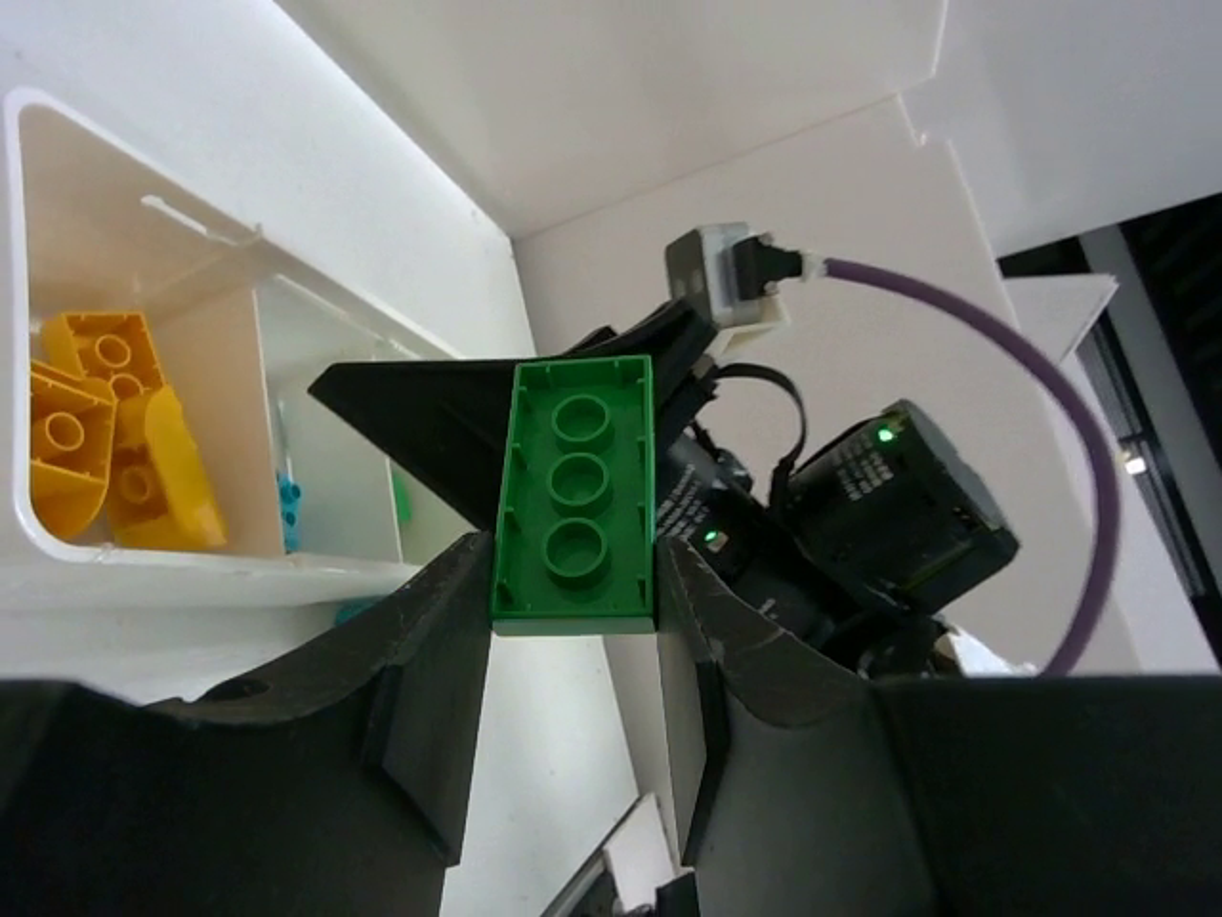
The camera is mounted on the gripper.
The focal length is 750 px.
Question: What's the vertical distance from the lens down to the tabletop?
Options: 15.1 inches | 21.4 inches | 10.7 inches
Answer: 10.7 inches

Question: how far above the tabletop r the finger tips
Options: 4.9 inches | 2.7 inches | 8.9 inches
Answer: 8.9 inches

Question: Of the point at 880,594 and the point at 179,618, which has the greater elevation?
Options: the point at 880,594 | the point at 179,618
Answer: the point at 880,594

